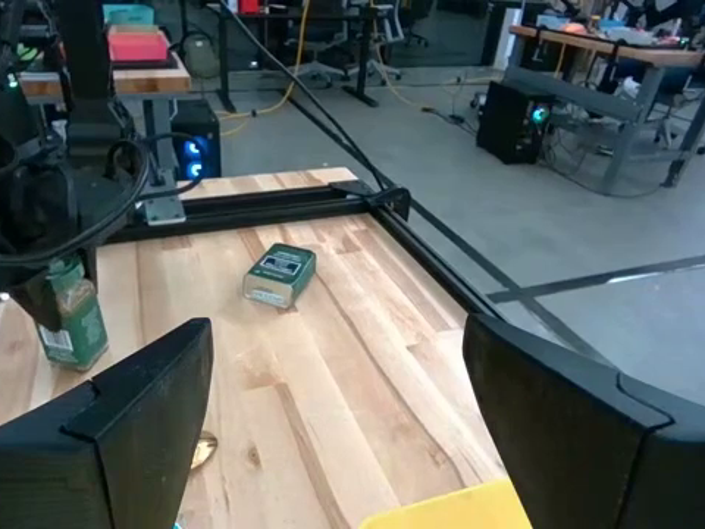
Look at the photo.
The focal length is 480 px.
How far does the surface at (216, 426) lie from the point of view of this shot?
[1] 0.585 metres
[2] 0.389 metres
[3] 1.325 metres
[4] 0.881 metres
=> [2] 0.389 metres
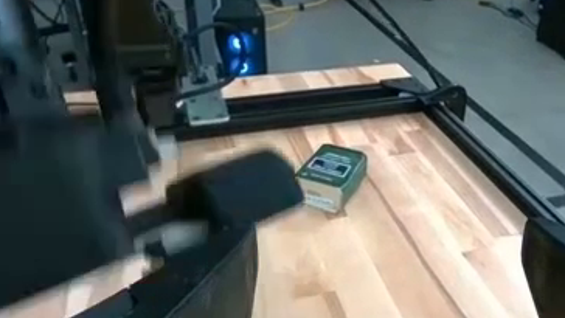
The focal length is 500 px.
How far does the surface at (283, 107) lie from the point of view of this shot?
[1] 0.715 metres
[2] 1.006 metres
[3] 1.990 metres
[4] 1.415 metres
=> [1] 0.715 metres
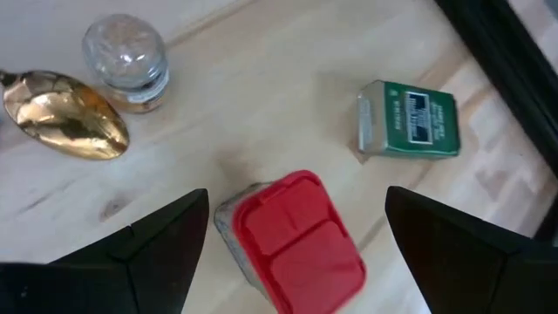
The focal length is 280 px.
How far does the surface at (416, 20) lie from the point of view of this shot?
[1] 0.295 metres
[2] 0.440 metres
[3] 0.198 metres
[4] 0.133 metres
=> [1] 0.295 metres
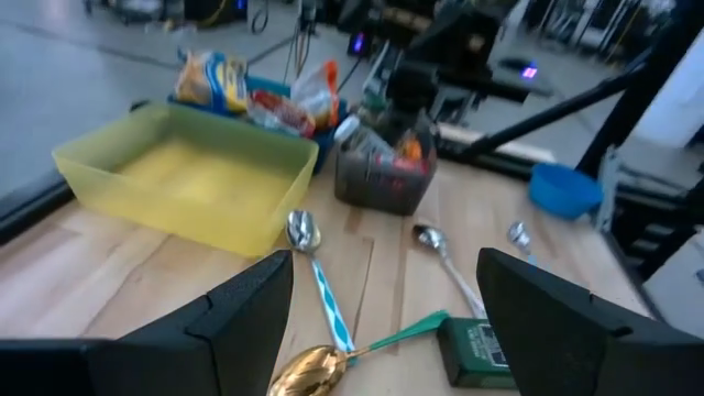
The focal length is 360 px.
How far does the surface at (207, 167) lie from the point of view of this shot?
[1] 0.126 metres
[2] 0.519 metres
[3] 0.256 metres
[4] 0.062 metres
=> [2] 0.519 metres
